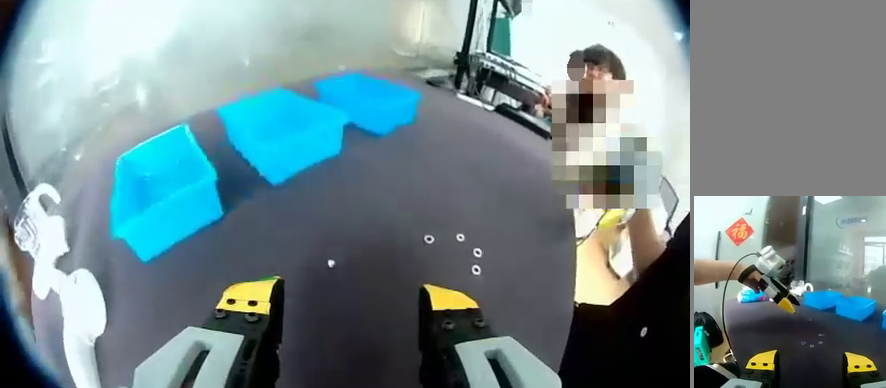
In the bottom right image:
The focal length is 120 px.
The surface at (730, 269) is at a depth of 340 millimeters.
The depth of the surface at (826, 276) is 876 millimeters.
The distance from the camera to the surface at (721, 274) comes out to 331 millimeters.
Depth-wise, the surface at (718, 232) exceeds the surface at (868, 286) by 758 millimeters.
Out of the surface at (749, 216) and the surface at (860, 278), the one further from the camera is the surface at (749, 216).
